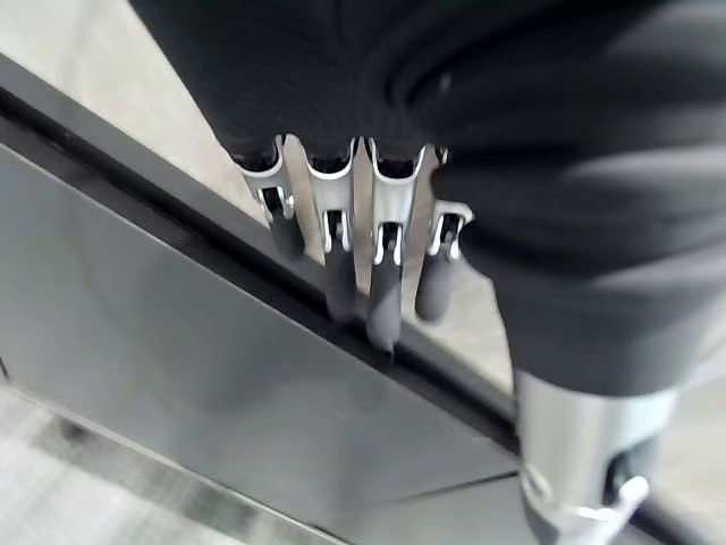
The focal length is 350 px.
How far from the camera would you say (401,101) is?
70 mm

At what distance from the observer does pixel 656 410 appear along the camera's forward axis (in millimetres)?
84

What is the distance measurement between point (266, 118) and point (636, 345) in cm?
9.5

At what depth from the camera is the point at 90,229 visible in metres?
0.235

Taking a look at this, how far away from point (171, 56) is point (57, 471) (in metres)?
0.670

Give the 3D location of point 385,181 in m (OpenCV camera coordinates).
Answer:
(0.005, -0.042, 0.134)

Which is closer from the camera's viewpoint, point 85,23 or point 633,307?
point 633,307

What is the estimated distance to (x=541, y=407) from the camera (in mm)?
98

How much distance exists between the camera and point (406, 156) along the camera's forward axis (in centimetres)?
11.5

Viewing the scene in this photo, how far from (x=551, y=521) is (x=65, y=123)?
28.9cm

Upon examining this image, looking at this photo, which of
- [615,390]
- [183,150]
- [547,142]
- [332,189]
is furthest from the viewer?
[183,150]

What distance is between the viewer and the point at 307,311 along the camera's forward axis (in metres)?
0.242

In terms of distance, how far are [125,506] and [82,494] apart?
0.061 meters

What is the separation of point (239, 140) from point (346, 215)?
59 millimetres

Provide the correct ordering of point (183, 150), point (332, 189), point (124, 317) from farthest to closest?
point (124, 317) → point (183, 150) → point (332, 189)

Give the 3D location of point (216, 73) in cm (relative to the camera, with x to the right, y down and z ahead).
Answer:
(-3.2, -4.5, 7.3)

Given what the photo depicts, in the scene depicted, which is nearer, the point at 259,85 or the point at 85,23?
the point at 259,85

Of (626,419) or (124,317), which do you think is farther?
(124,317)

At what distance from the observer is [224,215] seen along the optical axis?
206 millimetres

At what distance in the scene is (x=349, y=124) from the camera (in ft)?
0.269

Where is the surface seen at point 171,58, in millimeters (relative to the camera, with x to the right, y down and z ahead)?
(-43, -51, 77)

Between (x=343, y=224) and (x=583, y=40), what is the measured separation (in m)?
0.118

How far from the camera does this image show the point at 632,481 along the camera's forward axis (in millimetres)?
96
